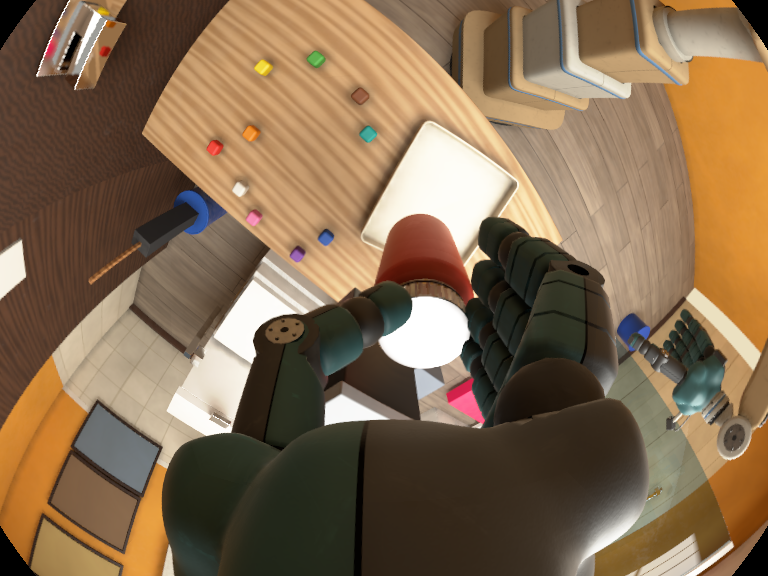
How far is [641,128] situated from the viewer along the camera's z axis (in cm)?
96.2

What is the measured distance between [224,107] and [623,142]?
1976 millimetres

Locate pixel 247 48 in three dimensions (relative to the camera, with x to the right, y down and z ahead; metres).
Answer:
(-0.256, -0.449, 0.323)

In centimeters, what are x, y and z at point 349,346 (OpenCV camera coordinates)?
(-1.6, 2.8, 12.7)

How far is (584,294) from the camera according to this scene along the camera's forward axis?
6.8 centimetres

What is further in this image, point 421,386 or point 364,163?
point 364,163

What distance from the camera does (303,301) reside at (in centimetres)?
104.4

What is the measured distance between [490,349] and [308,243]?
475 mm

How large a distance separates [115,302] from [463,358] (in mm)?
2175

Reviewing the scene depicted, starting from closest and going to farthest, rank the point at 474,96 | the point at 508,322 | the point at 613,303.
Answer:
the point at 508,322, the point at 474,96, the point at 613,303

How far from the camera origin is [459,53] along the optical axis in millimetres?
794

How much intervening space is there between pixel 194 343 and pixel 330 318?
58.89 inches

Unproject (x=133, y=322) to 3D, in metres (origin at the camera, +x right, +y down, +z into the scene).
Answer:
(-1.989, 0.274, 1.501)

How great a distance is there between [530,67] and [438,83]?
479 millimetres

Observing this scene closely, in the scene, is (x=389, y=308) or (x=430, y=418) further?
(x=430, y=418)

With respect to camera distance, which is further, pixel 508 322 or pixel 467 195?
pixel 467 195

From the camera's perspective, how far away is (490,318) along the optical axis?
15.9cm

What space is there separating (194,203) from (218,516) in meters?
1.127

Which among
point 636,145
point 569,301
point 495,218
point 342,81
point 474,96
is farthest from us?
point 636,145

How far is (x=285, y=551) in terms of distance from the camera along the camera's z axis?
1.6 centimetres

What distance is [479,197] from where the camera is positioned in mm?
498

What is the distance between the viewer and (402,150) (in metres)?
0.453

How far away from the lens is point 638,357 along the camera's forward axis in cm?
190.3
